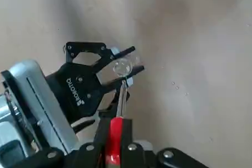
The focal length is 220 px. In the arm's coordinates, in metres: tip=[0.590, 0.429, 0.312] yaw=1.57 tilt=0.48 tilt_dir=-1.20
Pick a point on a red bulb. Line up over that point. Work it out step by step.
Red bulb: pixel (114, 140)
Where the gripper would land: (194, 41)
Offset right in the image ≈ 0.011 m (as if seen from straight overhead; perspective puts the point's pixel left of the landing spot)
Offset up in the image ≈ 0.010 m (as if seen from straight overhead; perspective puts the point's pixel below the landing spot)
Image right, in the arm's axes = (cos(yaw), sin(yaw)) = (cos(1.57), sin(1.57)) = (0.001, 1.000)
Image up, in the arm's axes = (-sin(yaw), cos(yaw)) = (-1.000, 0.001)
Move = offset right * image right + offset up * image up = 0.011 * (0.001, 1.000) + 0.010 * (-1.000, 0.001) = (-0.010, 0.011) m
Target = tip + move = (0.590, 0.429) + (-0.010, 0.011) = (0.580, 0.440) m
Distance to move = sqrt((-0.010)^2 + 0.011^2) = 0.015 m
Lined up to begin with (within 0.02 m)? 0.015 < 0.02, so yes
